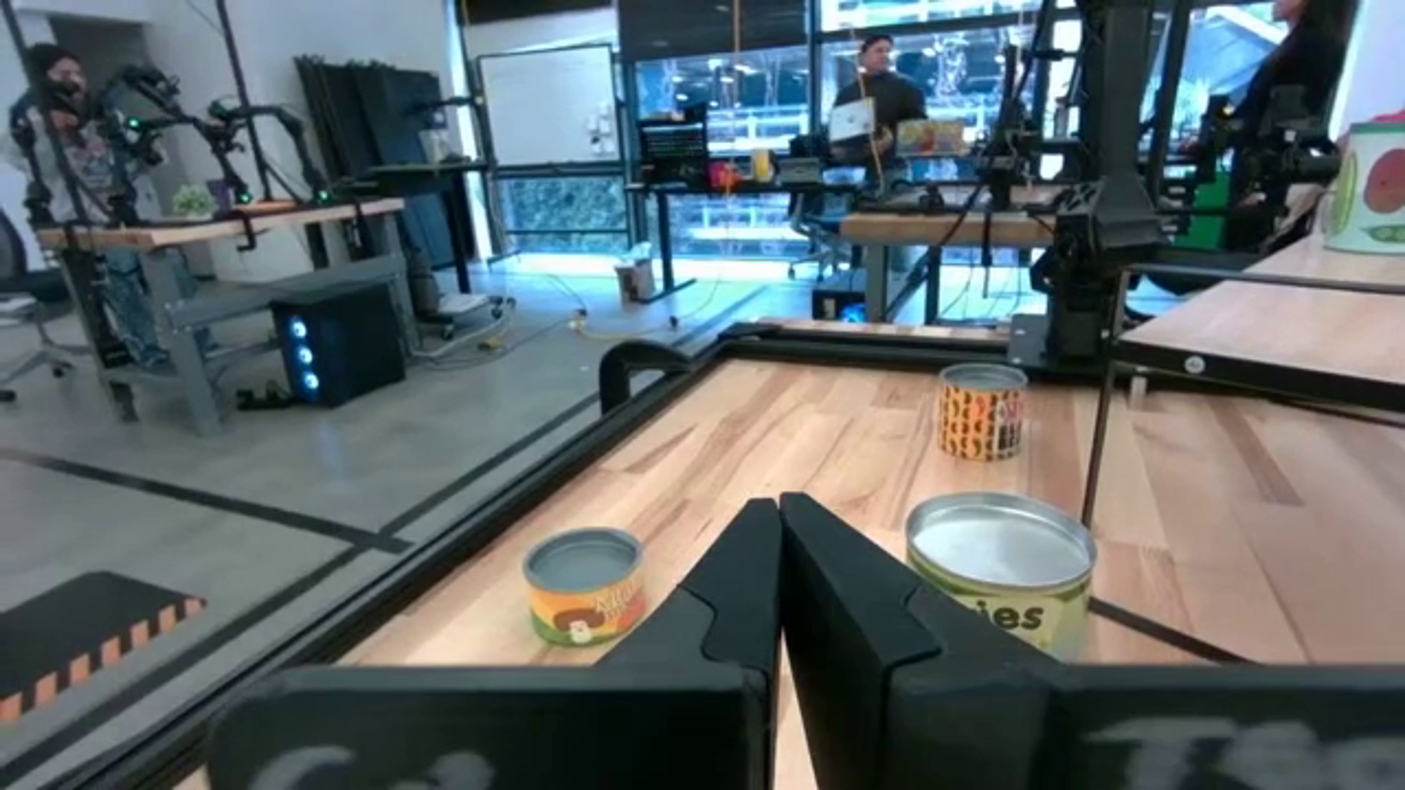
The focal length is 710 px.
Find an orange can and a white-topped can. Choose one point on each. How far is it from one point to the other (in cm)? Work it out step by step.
Orange can: at (982, 387), depth ≈ 52.4 cm
White-topped can: at (1002, 549), depth ≈ 25.9 cm
Offset across the image ≈ 11.5 cm
Depth offset = 52.4 − 25.9 = 26.5 cm
Distance = √(offset across the image² + depth offset²) = √(11.5² + 26.5²) = 28.9 cm
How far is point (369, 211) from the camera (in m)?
3.021
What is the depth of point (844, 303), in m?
2.790
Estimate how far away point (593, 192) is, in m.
4.659
